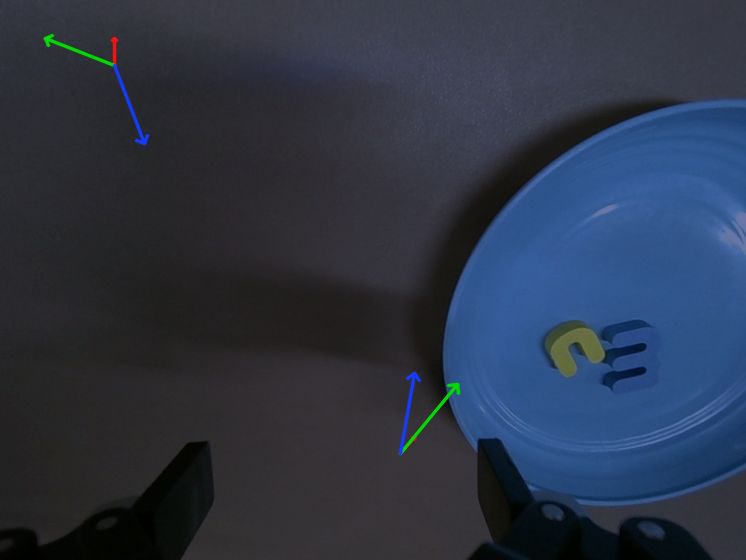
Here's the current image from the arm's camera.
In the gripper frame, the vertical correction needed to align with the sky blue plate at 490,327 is 1.3 in up.
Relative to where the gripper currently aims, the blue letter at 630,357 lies 5.3 in right and 0.7 in up.
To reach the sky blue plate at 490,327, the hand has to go right.
